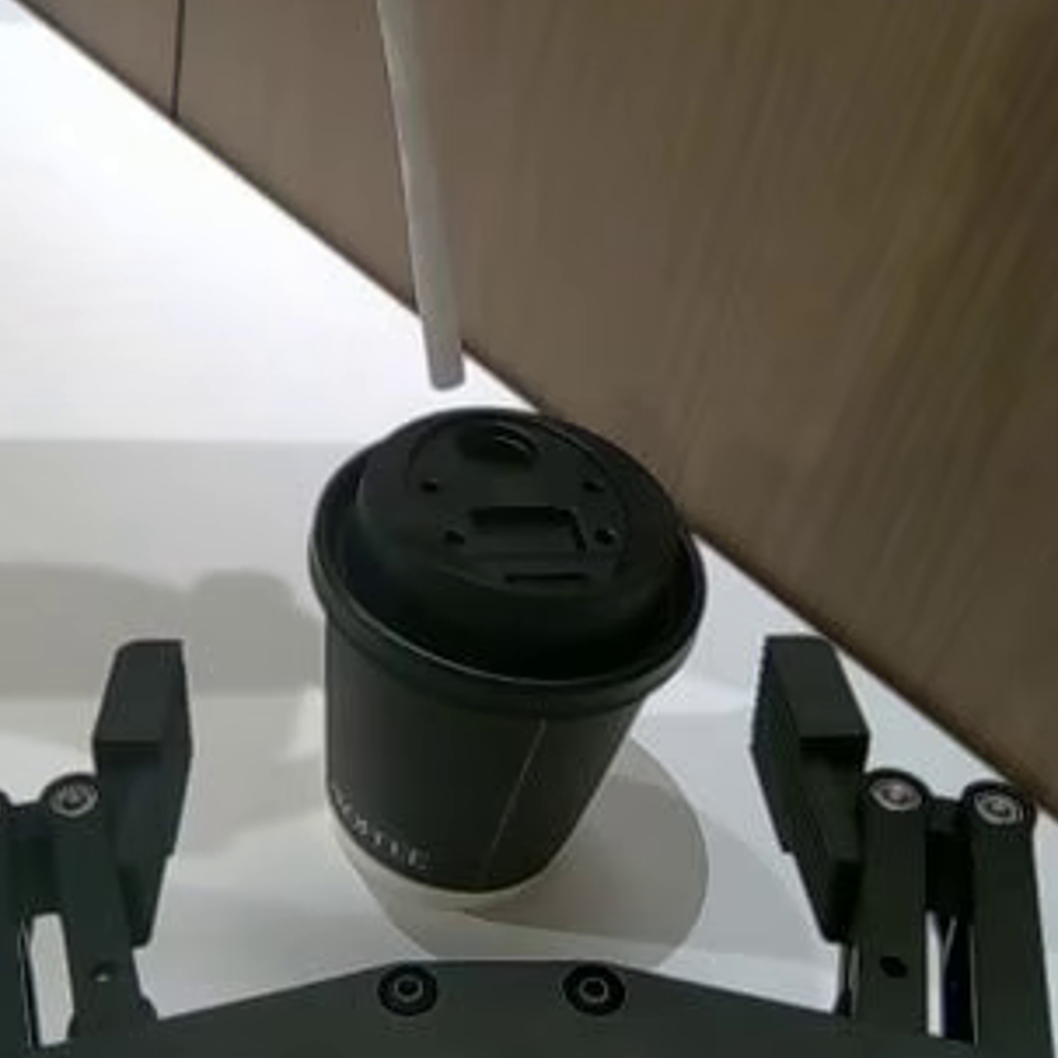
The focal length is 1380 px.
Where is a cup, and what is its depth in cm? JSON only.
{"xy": [508, 584], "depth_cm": 28.4}
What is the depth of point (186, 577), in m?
0.423
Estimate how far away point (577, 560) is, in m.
0.293
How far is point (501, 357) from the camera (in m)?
0.542
